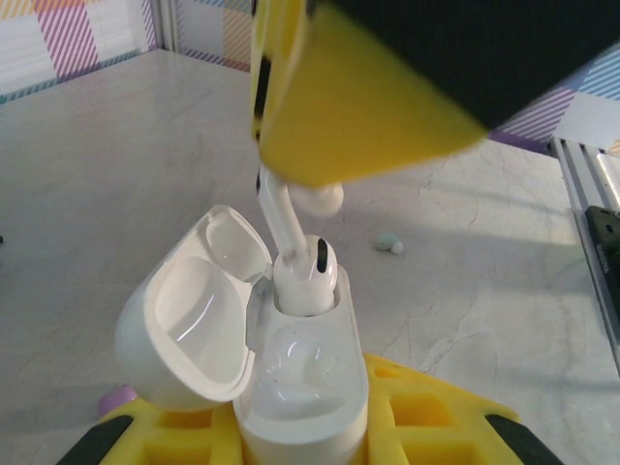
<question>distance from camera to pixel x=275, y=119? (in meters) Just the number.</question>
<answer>0.066</answer>
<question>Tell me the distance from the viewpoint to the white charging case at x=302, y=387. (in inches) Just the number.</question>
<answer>2.4</answer>
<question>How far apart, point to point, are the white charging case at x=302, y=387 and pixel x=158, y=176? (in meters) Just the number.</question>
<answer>0.386</answer>
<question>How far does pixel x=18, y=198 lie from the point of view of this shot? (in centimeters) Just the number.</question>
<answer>35.1</answer>
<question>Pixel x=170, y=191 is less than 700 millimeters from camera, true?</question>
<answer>Yes.</answer>
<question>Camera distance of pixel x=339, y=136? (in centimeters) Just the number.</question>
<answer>6.6</answer>
